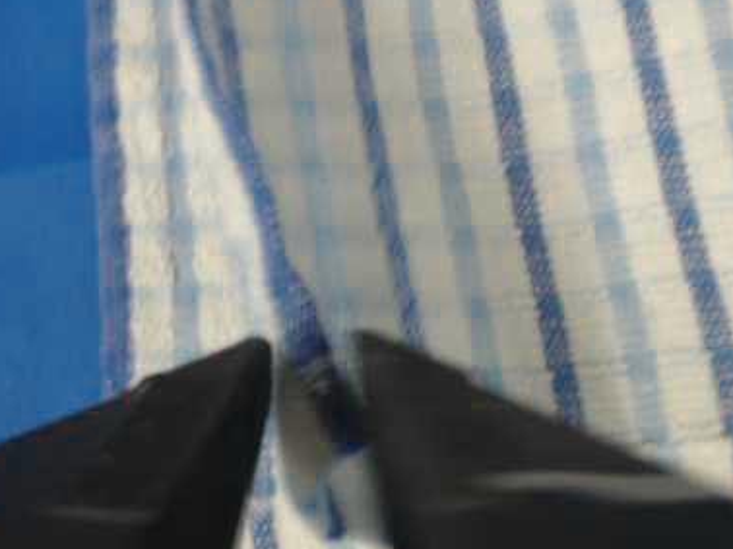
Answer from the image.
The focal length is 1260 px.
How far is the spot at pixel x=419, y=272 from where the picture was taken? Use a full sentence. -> The estimated depth of the spot at pixel x=419, y=272 from the camera is 23.0 cm.
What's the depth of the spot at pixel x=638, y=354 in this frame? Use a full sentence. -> Looking through the camera, the spot at pixel x=638, y=354 is about 21.9 cm away.
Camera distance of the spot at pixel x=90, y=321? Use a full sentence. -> The camera is separated from the spot at pixel x=90, y=321 by 23.9 cm.
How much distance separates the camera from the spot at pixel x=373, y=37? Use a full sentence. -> The camera sees the spot at pixel x=373, y=37 at a depth of 24.4 cm.
